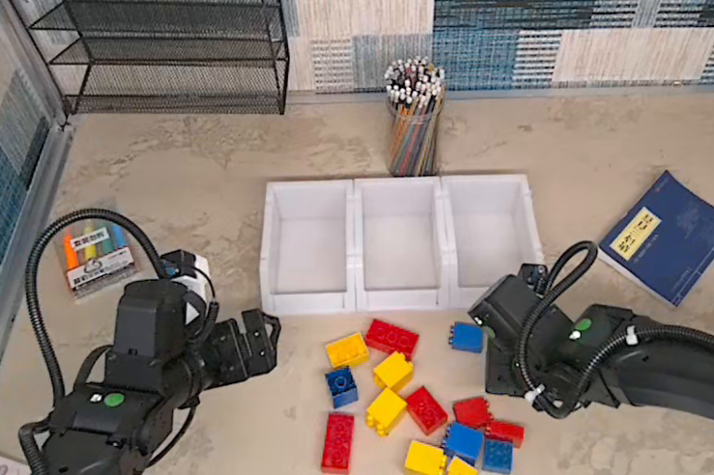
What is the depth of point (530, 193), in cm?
100.6
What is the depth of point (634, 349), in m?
0.60
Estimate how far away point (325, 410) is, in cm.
89.5
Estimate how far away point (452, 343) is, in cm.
94.0
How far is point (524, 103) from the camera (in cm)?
125.2
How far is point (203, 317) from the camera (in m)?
0.69
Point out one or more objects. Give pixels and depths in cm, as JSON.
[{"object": "yellow brick", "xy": [351, 352], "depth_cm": 93.2}, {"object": "dark blue brick", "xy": [342, 383], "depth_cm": 87.5}, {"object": "yellow brick", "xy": [388, 407], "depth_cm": 87.1}, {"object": "red brick", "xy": [421, 406], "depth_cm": 88.4}, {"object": "black wire shelf rack", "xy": [136, 4], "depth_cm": 112.2}, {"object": "small yellow brick", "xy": [458, 470], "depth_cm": 83.8}]
